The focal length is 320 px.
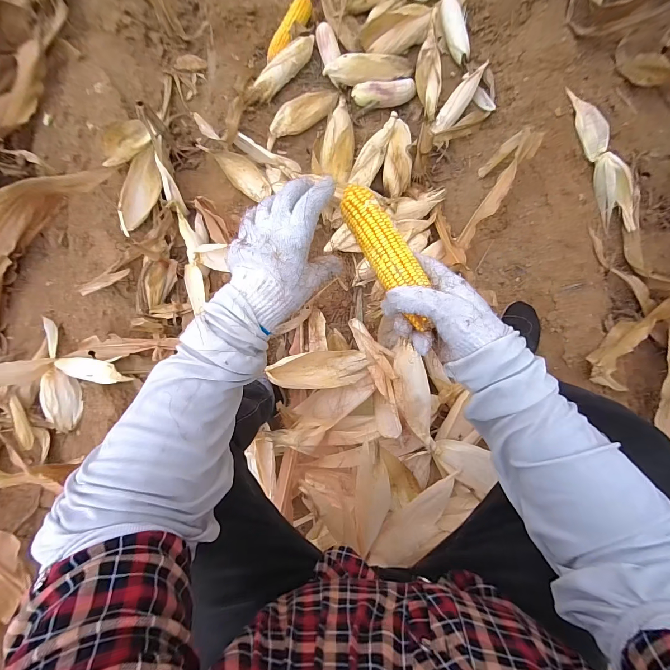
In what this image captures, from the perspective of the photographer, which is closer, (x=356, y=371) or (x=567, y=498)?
(x=567, y=498)

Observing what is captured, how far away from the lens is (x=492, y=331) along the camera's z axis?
0.309 metres

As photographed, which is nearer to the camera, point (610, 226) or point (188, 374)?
point (188, 374)

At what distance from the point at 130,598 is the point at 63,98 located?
1.257 meters

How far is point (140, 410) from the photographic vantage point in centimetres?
27.8

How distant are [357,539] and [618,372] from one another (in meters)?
0.713

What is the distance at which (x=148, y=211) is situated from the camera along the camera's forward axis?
874 millimetres

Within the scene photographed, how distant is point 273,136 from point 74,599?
967mm

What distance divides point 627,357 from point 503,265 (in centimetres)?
37.9

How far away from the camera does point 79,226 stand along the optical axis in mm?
846

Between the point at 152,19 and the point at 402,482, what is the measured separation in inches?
57.01

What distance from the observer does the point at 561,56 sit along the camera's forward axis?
844mm

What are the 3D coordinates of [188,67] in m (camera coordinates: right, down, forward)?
(-0.431, -0.789, 0.938)

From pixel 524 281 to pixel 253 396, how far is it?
0.714m

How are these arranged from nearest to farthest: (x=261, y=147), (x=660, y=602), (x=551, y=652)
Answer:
(x=660, y=602)
(x=551, y=652)
(x=261, y=147)

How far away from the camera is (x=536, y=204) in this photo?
0.801 meters

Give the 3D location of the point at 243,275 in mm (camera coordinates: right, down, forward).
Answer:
(-93, -60, 323)

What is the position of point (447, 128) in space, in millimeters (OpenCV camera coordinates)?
(297, -546, 843)

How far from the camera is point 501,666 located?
0.222 meters

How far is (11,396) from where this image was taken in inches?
31.33

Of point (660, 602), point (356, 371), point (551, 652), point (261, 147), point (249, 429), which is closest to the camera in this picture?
point (660, 602)

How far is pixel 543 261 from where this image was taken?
0.785 m

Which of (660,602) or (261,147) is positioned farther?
(261,147)
